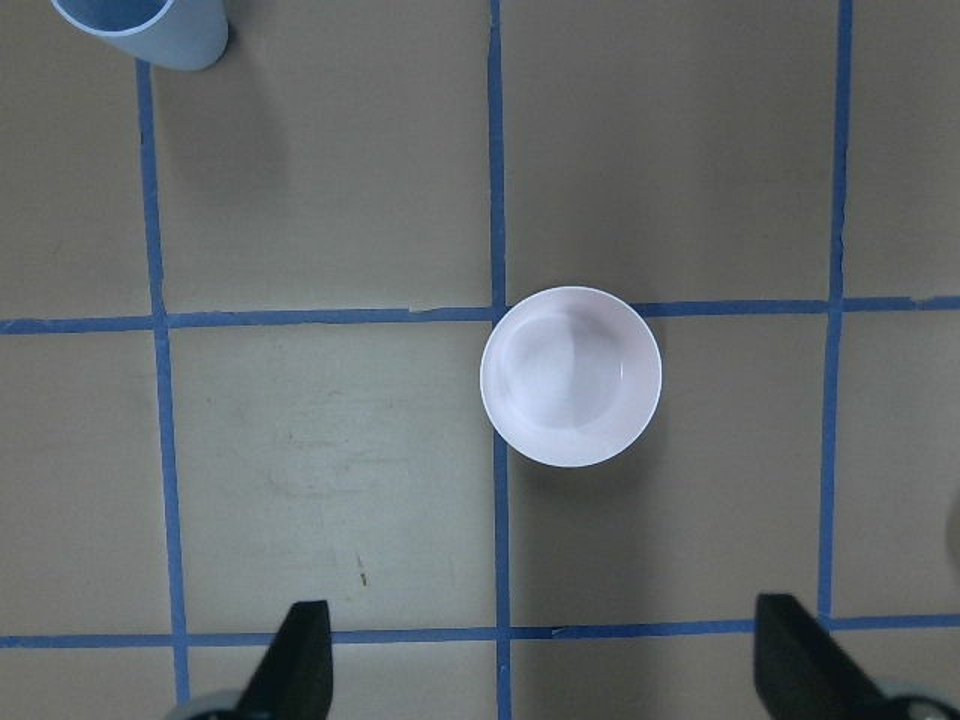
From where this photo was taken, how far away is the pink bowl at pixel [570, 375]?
The camera is 49.5cm from the pink bowl at pixel [570, 375].

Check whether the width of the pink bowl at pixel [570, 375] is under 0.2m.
Yes

